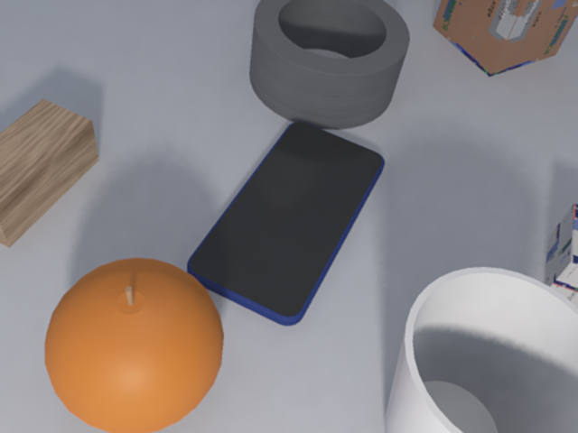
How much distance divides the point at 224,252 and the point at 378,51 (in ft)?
0.577

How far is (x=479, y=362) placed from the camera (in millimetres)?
296

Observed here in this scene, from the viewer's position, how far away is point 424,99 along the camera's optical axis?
0.461 m

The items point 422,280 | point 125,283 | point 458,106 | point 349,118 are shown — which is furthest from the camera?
point 458,106

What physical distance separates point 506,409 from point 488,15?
306 mm

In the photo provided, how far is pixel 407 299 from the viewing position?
346 mm

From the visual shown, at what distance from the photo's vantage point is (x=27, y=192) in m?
0.330

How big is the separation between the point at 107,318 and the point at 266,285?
108 millimetres

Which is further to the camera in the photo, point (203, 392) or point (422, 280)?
point (422, 280)

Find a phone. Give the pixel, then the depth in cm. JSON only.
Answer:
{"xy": [287, 223], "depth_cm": 36.0}

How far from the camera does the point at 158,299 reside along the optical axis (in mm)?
248

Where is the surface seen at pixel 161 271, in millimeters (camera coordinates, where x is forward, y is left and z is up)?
(261, 55, -23)

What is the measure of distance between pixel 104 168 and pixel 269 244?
0.118m

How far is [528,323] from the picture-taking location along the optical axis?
0.269 m

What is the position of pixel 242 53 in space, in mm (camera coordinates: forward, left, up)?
(470, 36, 125)

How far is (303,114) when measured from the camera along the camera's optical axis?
1.375 feet

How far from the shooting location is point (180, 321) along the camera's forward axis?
24.7cm

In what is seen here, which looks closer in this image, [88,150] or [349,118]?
[88,150]
